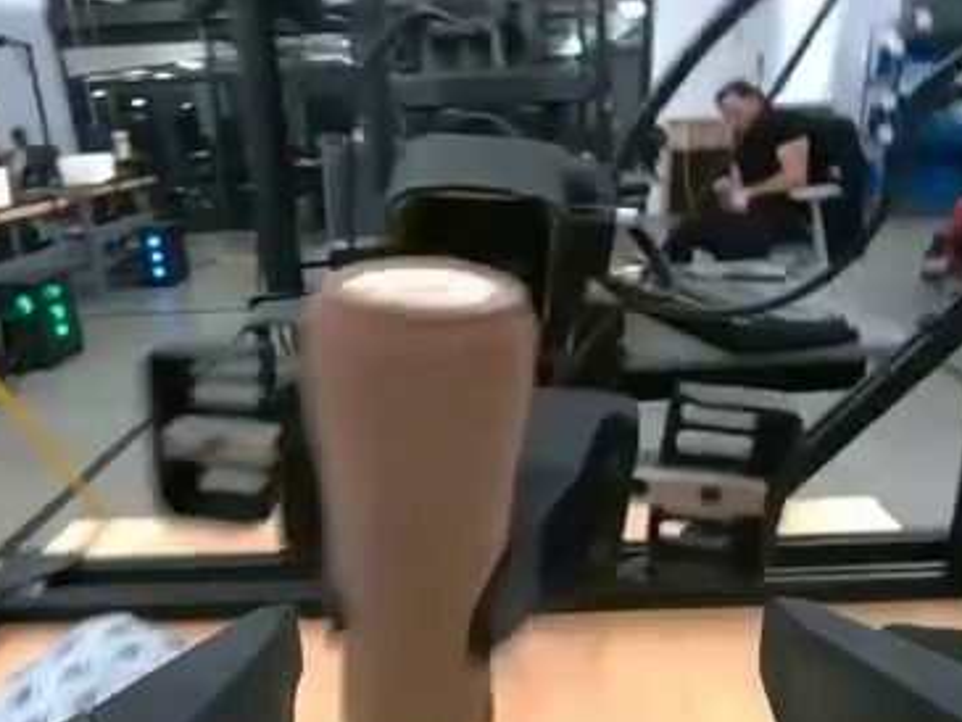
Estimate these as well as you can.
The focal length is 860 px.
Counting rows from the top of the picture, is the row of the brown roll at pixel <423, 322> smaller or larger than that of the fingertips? smaller
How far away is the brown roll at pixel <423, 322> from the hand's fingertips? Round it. 6 cm
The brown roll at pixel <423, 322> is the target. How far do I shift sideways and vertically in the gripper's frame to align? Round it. 2 cm left, 3 cm up
